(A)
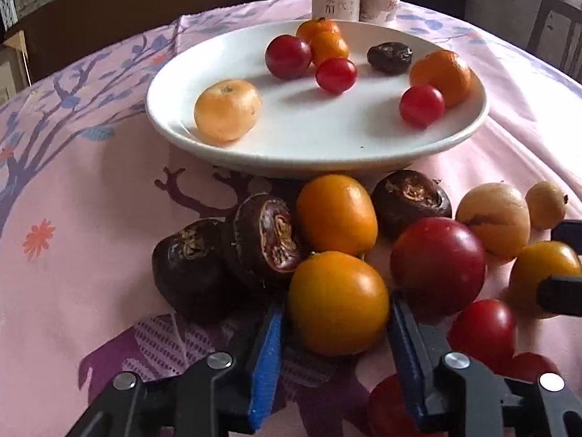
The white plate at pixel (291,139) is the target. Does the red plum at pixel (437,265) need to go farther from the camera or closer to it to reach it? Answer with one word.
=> farther
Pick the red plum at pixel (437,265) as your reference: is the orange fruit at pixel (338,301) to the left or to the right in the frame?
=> left
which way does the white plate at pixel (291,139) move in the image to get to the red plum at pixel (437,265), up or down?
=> down
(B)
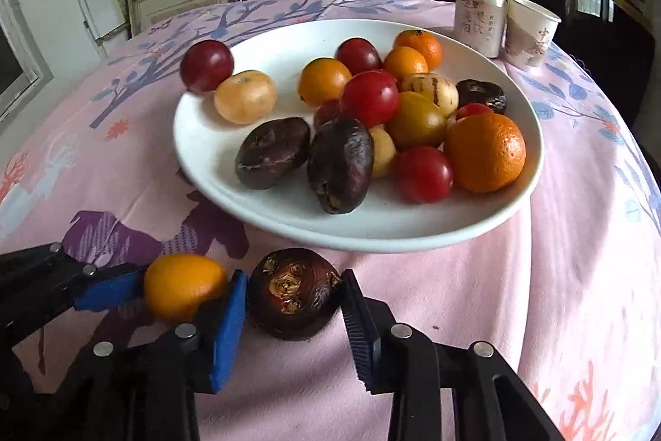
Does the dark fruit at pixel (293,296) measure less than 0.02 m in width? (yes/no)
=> no
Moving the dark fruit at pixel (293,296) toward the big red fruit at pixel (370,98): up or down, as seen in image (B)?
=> up
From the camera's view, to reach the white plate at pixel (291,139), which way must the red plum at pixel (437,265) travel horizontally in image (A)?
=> left
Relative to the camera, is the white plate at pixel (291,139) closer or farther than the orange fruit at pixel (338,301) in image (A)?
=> farther
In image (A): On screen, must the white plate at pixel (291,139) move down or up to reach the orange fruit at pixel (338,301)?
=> down
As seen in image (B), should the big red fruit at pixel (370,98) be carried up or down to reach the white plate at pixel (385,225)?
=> down
